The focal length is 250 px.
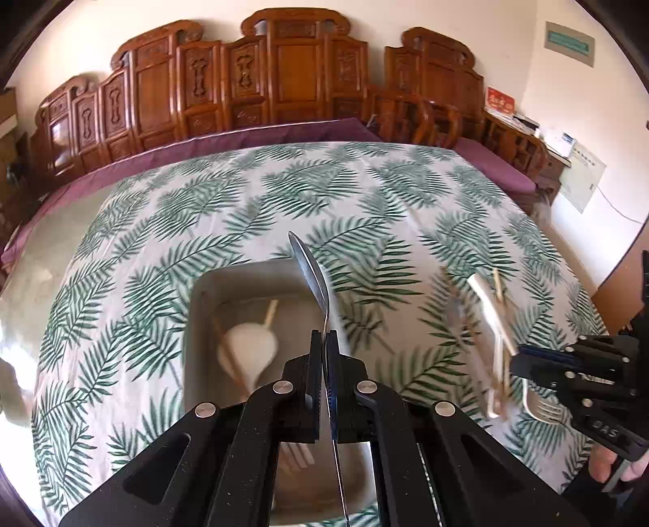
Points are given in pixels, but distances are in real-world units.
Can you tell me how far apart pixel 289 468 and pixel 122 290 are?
287mm

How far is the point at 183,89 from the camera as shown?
0.769m

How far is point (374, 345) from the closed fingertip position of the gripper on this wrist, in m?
0.114

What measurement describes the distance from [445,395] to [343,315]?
5.13 inches

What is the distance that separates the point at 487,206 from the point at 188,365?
0.550 metres

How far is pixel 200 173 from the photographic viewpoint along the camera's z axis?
437 mm

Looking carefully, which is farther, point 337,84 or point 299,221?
point 337,84

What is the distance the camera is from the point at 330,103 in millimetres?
982

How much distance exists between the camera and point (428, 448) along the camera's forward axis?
59 mm

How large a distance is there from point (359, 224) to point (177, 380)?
11.62 inches

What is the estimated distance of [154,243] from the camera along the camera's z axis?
30.3cm

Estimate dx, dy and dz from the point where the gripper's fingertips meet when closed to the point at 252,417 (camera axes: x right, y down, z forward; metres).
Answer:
(-0.021, 0.007, -0.068)

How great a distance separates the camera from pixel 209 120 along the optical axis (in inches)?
35.38

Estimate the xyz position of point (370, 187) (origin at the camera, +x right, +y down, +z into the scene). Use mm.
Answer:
(82, -157, 415)

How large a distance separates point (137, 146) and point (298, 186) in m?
1.105

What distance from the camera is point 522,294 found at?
27.6 cm

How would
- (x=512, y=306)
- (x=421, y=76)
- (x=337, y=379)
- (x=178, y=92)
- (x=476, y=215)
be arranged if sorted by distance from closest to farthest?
(x=337, y=379) → (x=512, y=306) → (x=476, y=215) → (x=178, y=92) → (x=421, y=76)

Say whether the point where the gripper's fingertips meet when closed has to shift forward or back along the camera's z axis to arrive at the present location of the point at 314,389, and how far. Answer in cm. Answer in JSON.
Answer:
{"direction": "back", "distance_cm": 4.9}

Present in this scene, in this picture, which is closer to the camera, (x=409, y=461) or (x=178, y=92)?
(x=409, y=461)

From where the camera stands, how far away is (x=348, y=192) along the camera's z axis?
0.397 metres

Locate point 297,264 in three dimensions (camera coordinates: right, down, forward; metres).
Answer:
(-0.024, -0.010, 0.222)

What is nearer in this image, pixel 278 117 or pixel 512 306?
pixel 512 306

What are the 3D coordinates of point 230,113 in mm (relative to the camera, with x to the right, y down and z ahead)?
(-429, -746, 907)

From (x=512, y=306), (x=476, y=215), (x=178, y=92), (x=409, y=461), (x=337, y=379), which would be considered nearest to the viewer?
(x=409, y=461)

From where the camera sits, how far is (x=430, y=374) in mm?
209

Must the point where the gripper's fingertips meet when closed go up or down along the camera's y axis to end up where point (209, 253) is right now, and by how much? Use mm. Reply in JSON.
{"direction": "up", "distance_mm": 63}

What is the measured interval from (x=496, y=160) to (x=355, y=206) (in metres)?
1.101
